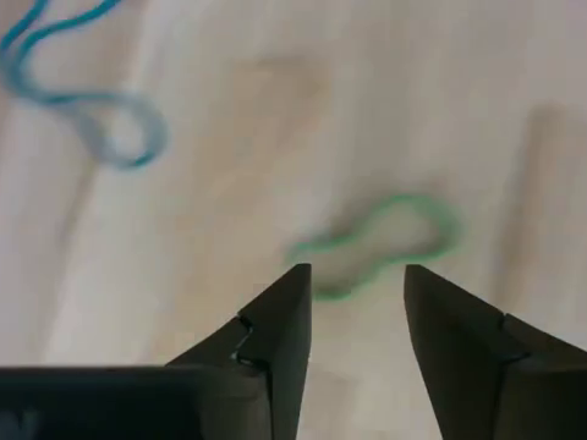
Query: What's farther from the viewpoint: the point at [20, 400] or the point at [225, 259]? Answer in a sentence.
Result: Between the point at [20, 400] and the point at [225, 259], the one lying at greater depth is the point at [225, 259].
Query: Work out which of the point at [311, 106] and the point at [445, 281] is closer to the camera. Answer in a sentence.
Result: Between the point at [311, 106] and the point at [445, 281], the one more in the foreground is the point at [445, 281].
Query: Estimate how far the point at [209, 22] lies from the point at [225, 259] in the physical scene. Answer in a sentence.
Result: The estimated distance from the point at [209, 22] to the point at [225, 259] is 10.6 centimetres.
